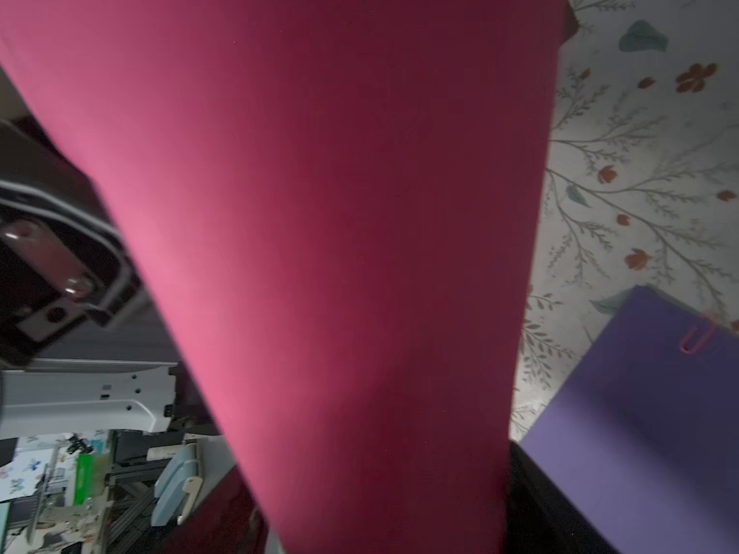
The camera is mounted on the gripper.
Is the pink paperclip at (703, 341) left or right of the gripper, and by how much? The arm's lateral step to align the jaws with the pink paperclip at (703, 341) is 15.7 centimetres to the right.
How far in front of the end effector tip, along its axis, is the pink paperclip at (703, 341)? The approach-axis offset between the TCP and the pink paperclip at (703, 341) is 7.0 centimetres.
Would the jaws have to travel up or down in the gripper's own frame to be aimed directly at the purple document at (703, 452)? For pointing at the purple document at (703, 452), the required vertical shift in the gripper's frame is down.
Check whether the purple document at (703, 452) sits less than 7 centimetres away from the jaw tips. no
